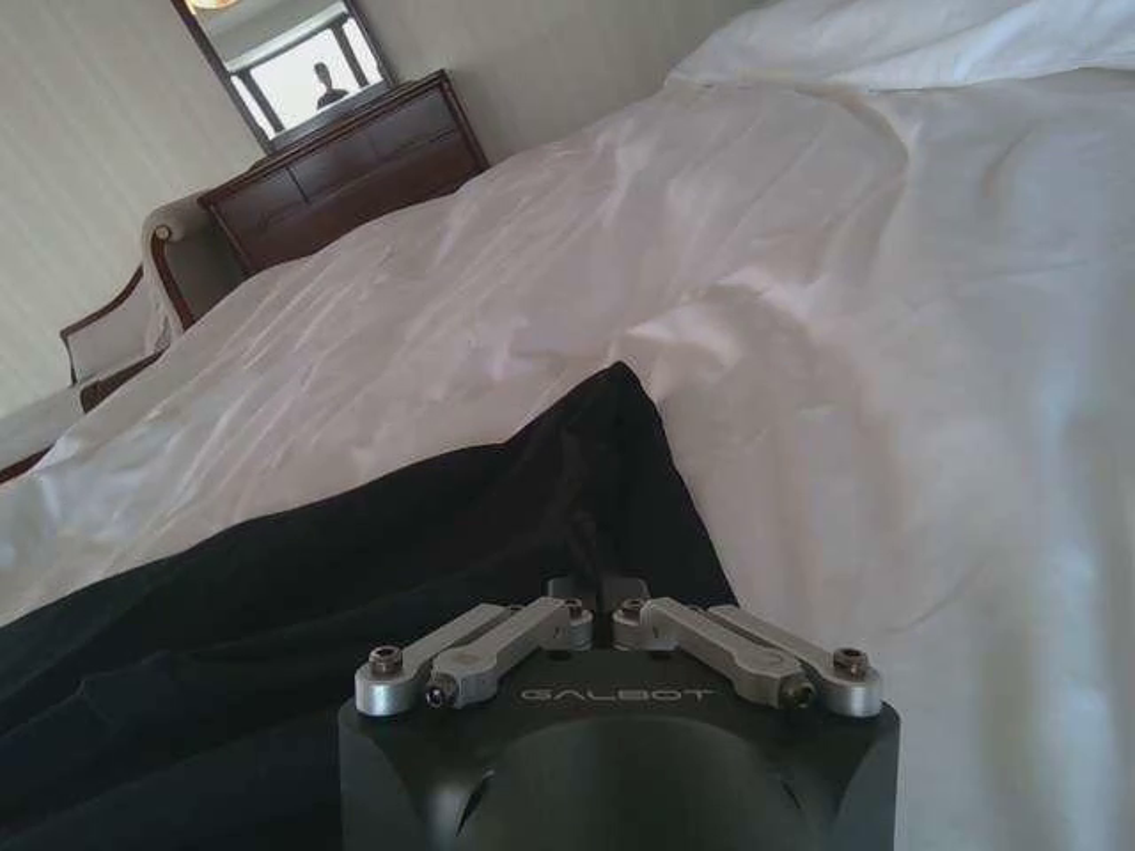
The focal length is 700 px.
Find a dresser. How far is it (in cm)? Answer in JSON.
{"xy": [403, 149], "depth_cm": 285.4}
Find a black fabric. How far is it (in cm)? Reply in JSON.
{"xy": [171, 695], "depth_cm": 28.7}
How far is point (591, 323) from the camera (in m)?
0.54
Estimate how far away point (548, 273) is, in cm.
64.4
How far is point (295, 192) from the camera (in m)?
2.87
